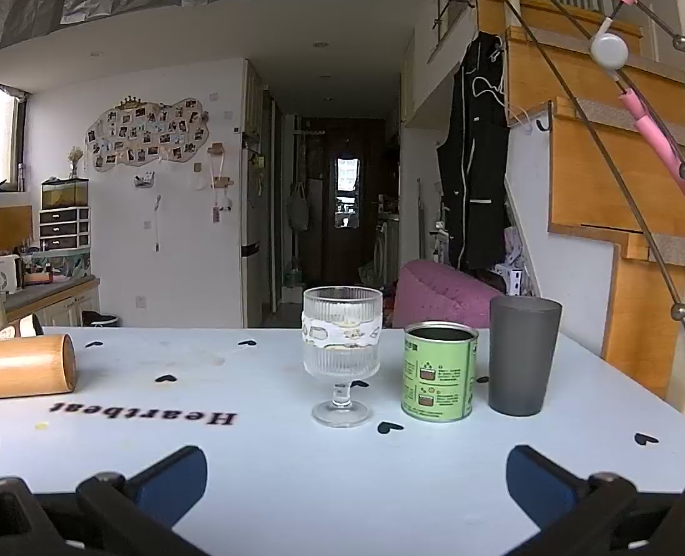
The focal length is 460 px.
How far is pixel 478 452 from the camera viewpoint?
36.4 cm

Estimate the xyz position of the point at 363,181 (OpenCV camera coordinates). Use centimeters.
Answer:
(21.0, -101.2, 482.7)

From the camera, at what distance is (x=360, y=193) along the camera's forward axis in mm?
4845

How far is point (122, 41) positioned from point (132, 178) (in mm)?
980

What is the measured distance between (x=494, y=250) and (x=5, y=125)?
3.324m

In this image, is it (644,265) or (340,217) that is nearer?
(644,265)

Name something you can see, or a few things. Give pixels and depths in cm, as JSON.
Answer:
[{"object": "grey cup", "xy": [523, 355], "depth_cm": 41.6}, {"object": "pale blue table", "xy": [287, 463], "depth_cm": 35.1}, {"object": "wooden cup", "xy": [25, 366], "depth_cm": 42.9}, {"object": "ribbed goblet", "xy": [342, 352], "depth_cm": 39.8}, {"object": "green tin", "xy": [439, 370], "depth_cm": 41.6}, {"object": "pink chair", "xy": [438, 294], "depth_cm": 111.2}]

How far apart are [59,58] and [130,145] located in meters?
0.828

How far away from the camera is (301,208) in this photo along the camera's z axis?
456.7 cm

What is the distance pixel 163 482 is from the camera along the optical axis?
100 millimetres

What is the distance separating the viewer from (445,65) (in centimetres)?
161.0

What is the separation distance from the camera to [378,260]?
4.228m

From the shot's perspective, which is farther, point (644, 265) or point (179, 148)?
point (179, 148)

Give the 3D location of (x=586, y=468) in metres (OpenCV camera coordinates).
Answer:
(0.203, 0.154, 0.324)

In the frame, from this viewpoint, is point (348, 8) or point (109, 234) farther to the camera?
point (109, 234)

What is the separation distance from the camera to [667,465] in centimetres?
31.0

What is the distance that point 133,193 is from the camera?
9.459ft

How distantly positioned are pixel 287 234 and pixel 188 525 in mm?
4323
